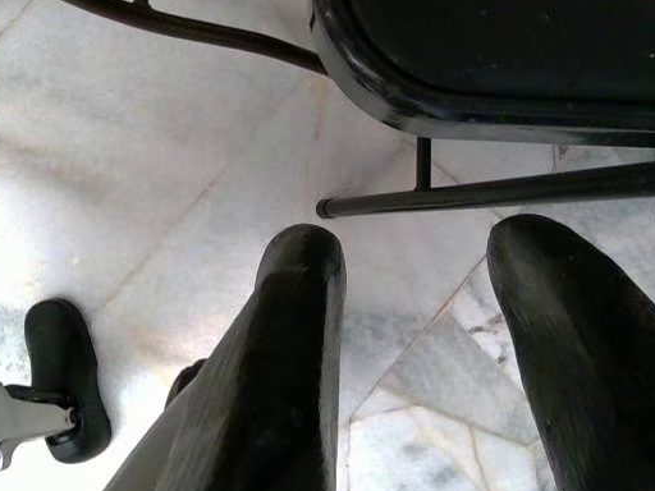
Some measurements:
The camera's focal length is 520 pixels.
Straight-line distance, the surface at column 475, row 322 to the surface at column 353, row 321: 15.6 centimetres.
As far as I can tell, the black chair seen at column 545, row 18 is 22.7 centimetres from the camera.
The camera sees the surface at column 150, row 111 at a depth of 62.7 centimetres.
The direct distance between the black chair seen at column 545, row 18 and the surface at column 7, row 33 works out to 64.4 centimetres.
From where the picture was taken, the surface at column 353, row 321 is about 66.5 centimetres away.
